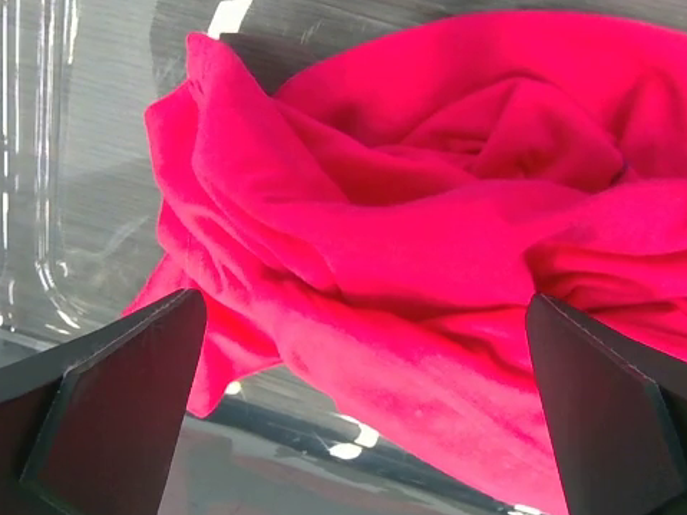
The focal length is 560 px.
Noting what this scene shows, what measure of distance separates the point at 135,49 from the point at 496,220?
17.0 centimetres

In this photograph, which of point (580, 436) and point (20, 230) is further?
point (20, 230)

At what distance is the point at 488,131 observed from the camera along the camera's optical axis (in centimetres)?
19.9

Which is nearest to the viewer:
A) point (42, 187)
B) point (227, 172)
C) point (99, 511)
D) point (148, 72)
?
point (99, 511)

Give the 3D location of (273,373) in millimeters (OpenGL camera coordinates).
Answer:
(-35, -58, -285)

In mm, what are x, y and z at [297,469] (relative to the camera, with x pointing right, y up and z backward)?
(-24, -113, -306)

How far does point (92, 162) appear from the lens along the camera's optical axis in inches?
10.30

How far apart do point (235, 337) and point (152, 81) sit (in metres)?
0.114

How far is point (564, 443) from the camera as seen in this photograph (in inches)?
4.71

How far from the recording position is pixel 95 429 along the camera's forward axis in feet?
0.315

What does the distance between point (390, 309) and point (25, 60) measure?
0.199 metres

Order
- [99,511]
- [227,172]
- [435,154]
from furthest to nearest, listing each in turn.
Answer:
[435,154]
[227,172]
[99,511]

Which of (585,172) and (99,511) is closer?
(99,511)

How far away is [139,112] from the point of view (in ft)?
0.808

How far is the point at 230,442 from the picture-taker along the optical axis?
309 mm

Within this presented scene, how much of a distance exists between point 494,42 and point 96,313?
0.233 meters

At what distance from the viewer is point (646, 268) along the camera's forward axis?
0.159m

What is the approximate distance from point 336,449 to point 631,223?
19.7cm

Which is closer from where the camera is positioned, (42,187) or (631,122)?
(631,122)

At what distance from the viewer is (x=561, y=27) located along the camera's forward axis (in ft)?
0.619

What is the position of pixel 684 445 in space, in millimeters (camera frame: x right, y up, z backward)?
(46, -25, -73)

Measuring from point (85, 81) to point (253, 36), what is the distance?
0.266 ft

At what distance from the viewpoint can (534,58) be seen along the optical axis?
0.636ft
